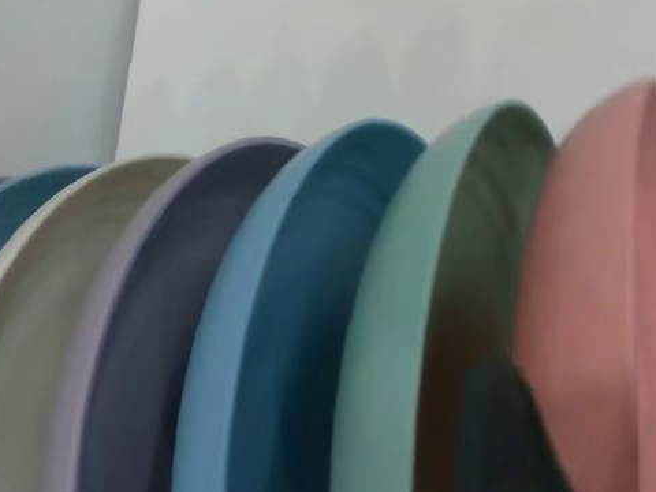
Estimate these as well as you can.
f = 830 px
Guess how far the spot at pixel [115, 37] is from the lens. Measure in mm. It's about 476 millimeters away.
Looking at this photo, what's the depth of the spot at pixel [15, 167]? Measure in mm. Estimated at 484 millimeters.
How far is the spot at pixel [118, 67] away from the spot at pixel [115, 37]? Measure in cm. About 1.8 centimeters apart.
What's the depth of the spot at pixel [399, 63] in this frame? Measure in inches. Roughly 15.7 inches from the viewpoint.
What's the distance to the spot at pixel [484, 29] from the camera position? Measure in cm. About 38.4 centimeters.
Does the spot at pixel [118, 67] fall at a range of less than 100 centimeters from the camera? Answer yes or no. Yes
